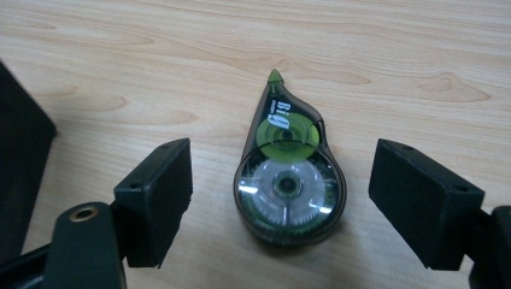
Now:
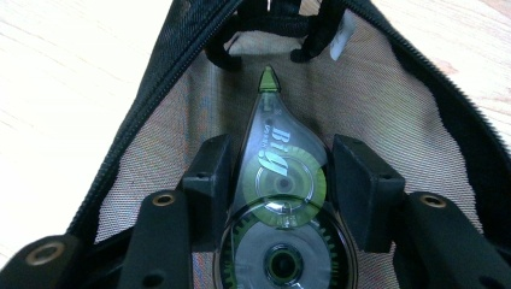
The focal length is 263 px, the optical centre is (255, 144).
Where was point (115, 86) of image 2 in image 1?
out of view
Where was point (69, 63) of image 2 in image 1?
out of view
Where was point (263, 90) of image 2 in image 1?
moved
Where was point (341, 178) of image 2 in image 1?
on the gripper
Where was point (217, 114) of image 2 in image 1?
out of view
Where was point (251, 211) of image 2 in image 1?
moved
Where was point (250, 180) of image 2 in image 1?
moved
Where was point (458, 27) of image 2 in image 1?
[203, 83]
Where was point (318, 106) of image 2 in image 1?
[54, 172]
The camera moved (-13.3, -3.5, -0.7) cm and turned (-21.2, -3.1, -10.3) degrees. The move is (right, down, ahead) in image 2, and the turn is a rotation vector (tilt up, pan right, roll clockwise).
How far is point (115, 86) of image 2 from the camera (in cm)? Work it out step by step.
Same point in image 1: out of view, so can't triangulate
Depth ≈ 15.4 cm
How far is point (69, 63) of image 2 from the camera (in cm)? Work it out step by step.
Same point in image 1: out of view, so can't triangulate
Depth ≈ 15.9 cm
